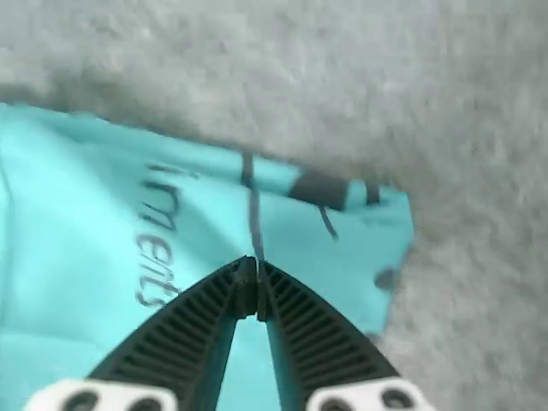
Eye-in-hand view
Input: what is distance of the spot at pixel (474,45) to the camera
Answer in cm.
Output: Approximately 13.8 centimeters
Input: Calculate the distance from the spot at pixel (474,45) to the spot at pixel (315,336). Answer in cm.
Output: Approximately 11.6 centimeters
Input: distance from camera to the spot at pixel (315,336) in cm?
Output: Approximately 9.4 centimeters
